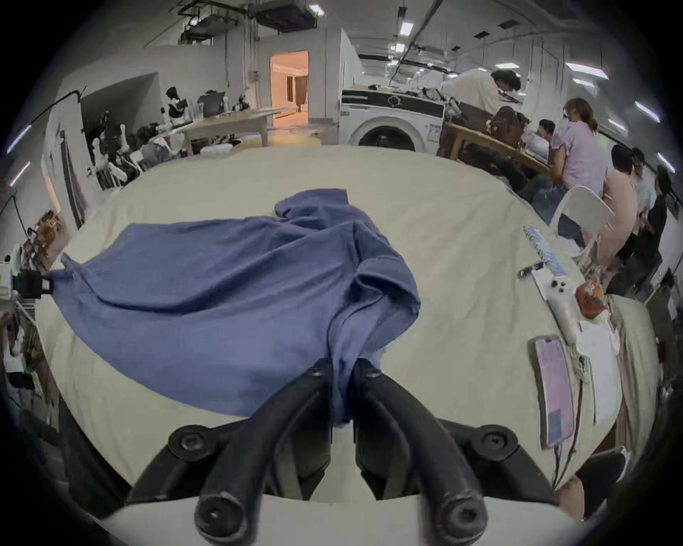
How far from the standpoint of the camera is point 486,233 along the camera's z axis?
0.349 m

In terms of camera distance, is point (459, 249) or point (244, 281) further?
point (459, 249)

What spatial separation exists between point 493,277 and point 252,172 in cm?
65.5

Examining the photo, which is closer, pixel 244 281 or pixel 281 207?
pixel 244 281

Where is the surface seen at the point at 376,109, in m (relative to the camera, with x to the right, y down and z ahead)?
(0.189, -0.891, 0.857)

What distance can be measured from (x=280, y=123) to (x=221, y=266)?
628.3 centimetres

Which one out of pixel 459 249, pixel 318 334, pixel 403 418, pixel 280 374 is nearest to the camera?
pixel 403 418

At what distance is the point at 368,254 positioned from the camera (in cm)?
24.1

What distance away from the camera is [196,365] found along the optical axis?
146mm

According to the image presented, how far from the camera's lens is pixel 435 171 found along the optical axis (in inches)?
23.55

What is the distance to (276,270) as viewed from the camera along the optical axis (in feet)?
0.747

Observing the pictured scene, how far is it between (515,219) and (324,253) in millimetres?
560

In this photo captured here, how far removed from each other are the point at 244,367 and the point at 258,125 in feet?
4.186

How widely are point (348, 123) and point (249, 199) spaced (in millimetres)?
910

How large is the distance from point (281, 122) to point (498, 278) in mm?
6456

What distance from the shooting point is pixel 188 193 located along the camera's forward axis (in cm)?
44.5

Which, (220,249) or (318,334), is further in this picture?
(220,249)

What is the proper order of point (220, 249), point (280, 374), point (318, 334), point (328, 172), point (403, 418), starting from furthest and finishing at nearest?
point (328, 172)
point (220, 249)
point (318, 334)
point (280, 374)
point (403, 418)

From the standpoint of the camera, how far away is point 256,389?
0.142 m

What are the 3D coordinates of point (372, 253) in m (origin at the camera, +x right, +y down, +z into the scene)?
(0.037, -0.024, 0.240)

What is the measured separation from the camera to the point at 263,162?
596mm

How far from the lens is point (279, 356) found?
0.527ft

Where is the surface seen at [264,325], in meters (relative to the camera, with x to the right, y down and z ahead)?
(-0.074, 0.050, 0.183)
